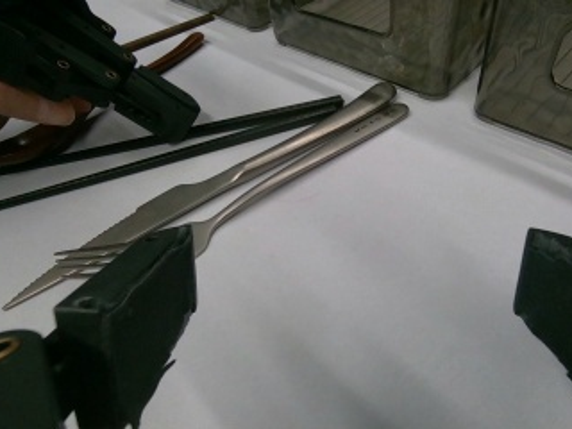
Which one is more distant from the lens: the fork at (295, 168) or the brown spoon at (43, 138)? The brown spoon, I'd say.
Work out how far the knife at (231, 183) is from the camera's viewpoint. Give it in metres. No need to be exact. I'd say 0.21 m.
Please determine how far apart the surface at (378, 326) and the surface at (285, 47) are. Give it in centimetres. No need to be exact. That's roughly 23 cm.
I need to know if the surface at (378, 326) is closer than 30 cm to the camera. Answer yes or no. yes
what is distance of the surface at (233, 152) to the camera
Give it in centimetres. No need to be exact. Its depth is about 23 cm.
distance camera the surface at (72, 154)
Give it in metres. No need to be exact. About 0.25 m from the camera.
